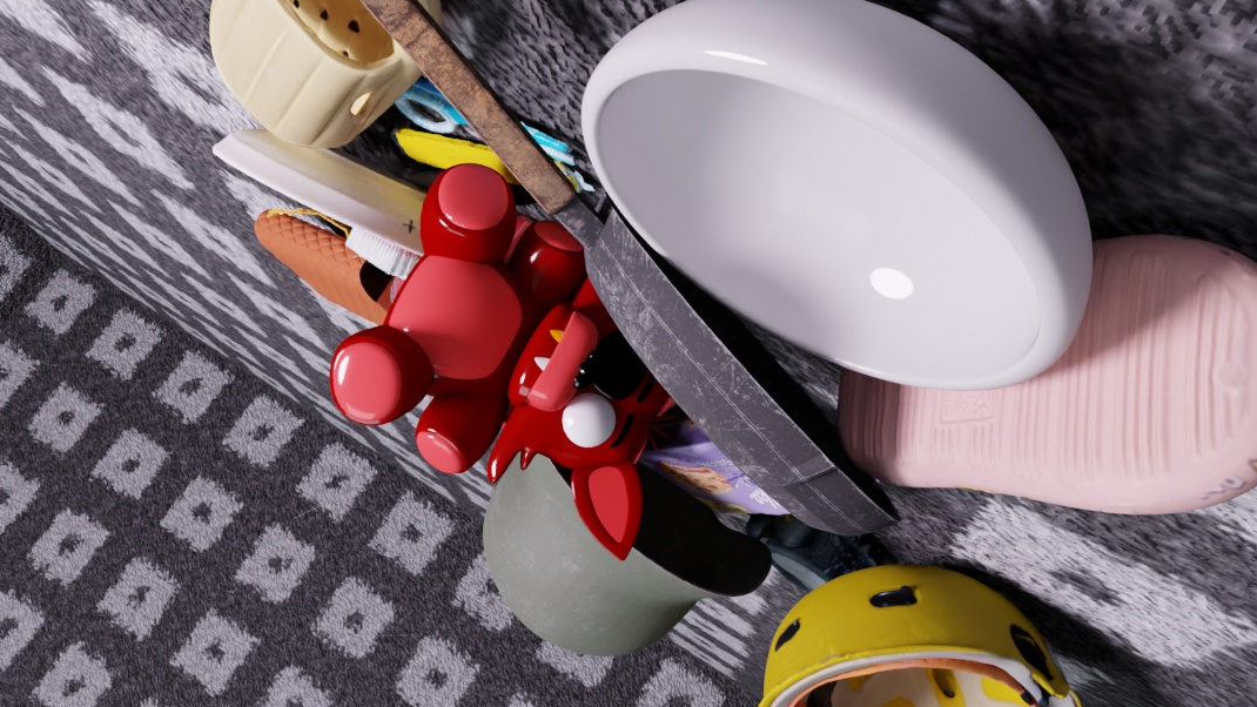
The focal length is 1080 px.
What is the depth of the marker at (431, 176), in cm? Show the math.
Edges: (404, 177), (533, 199)
Real span parallel to the image plane ~ 8.1 cm
Span in the image = sqrt((533 - 404)**2 + (199 - 177)**2) = 131 px
Depth = focal length * real span / span in the image = 1080 * 8.1 / 131 = 66.8 cm
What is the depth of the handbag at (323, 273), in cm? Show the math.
Edges: (263, 212), (386, 314)
Real span parallel to the image plane ~ 13.8 cm
Span in the image = sqrt((386 - 263)**2 + (314 - 212)**2) = 160 px
Depth = focal length * real span / span in the image = 1080 * 13.8 / 160 = 93.2 cm
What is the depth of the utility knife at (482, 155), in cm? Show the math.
Edges: (397, 143), (589, 184)
Real span parallel to the image plane ~ 11.3 cm
Span in the image = sqrt((589 - 397)**2 + (184 - 143)**2) = 196 px
Depth = focal length * real span / span in the image = 1080 * 11.3 / 196 = 62.3 cm
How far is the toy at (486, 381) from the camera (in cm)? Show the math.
Edges: (333, 353), (639, 529)
Real span parallel to the image plane ~ 19.9 cm
Span in the image = sqrt((639 - 333)**2 + (529 - 353)**2) = 353 px
Depth = focal length * real span / span in the image = 1080 * 19.9 / 353 = 60.9 cm
